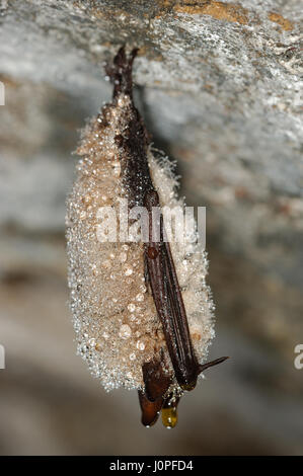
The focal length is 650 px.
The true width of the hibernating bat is 2.6 cm.
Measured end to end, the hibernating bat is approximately 7.1 cm.
